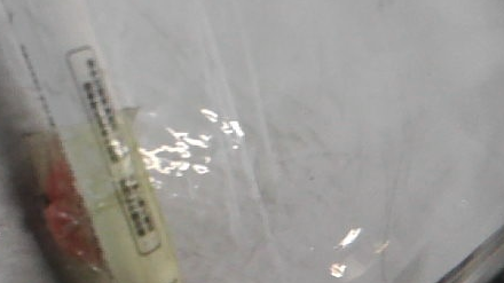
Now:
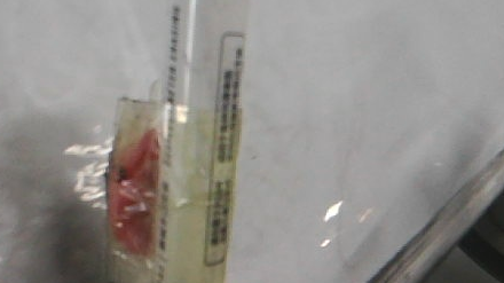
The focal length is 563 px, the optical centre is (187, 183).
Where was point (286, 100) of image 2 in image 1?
[344, 128]
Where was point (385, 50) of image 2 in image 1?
[435, 90]
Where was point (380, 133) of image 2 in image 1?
[426, 167]
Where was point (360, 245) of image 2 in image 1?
[401, 272]
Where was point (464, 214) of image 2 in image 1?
[499, 253]
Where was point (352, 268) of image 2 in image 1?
out of view
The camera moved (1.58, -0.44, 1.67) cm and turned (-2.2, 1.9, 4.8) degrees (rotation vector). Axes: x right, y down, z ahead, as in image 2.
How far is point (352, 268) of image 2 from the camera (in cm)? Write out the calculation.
In image 1: out of view, so can't triangulate
Depth ≈ 23.3 cm
